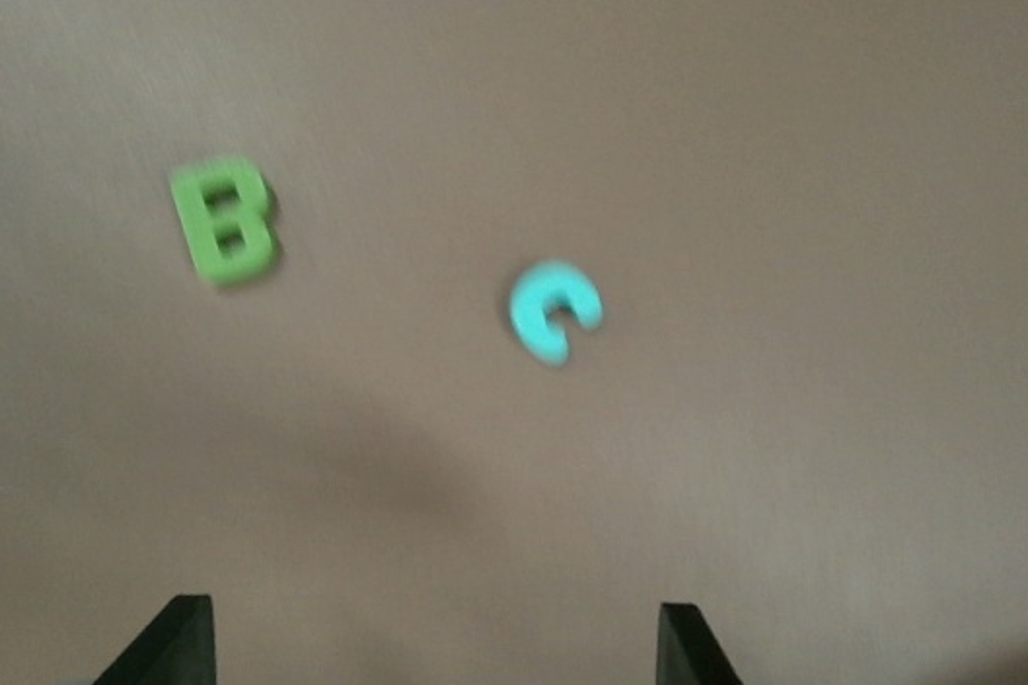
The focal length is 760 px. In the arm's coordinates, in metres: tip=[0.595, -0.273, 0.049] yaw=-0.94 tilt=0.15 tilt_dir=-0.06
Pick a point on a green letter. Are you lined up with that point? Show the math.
Green letter: at (226, 203)
Where the gripper would land: (432, 573)
Error right in the image ≈ -0.056 m
Error up in the image ≈ 0.106 m
Image right, in the arm's axes = (cos(yaw), sin(yaw)) = (cos(-0.94), sin(-0.94)) = (0.590, -0.808)
Image up, in the arm's axes = (-sin(yaw), cos(yaw)) = (0.808, 0.590)
Move = error right · image right + error up · image up = -0.056 · (0.590, -0.808) + 0.106 · (0.808, 0.590) = (0.053, 0.108) m
Target = tip + move = (0.595, -0.273) + (0.053, 0.108) = (0.648, -0.165) m
Distance to move = √(0.053² + 0.108²) = 0.120 m
Lined up (within 0.02 m)? 0.120 ≥ 0.02, so no
